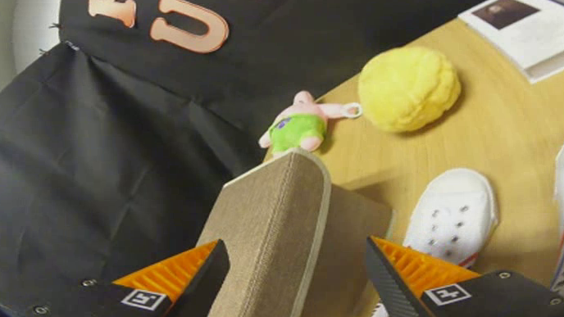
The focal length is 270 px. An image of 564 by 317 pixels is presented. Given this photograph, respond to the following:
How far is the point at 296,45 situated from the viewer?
2.438 ft

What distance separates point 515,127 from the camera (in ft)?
0.74

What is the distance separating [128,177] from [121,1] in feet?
2.38

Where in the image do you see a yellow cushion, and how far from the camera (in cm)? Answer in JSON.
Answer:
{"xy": [410, 89], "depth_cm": 30.9}

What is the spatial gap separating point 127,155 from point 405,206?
3.057ft

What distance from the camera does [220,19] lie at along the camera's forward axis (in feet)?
2.29

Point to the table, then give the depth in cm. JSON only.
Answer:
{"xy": [517, 115], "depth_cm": 22.6}

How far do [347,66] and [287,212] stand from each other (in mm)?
683

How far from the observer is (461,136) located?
295mm

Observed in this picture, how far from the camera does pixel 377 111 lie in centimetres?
35.4

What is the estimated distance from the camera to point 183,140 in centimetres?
103.7

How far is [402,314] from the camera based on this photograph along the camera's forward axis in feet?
0.28

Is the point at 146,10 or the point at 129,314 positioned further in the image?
the point at 146,10

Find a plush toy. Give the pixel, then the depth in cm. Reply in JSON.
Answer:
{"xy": [300, 128], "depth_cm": 54.2}

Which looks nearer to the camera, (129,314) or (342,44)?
(129,314)

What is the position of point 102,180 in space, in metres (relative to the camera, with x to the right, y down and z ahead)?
(-0.648, 0.096, 0.813)

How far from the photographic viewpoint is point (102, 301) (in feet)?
0.23

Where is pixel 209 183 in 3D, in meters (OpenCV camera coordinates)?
(-0.290, 0.113, 1.041)

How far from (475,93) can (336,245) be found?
30.8 centimetres

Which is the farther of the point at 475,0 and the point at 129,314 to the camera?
the point at 475,0
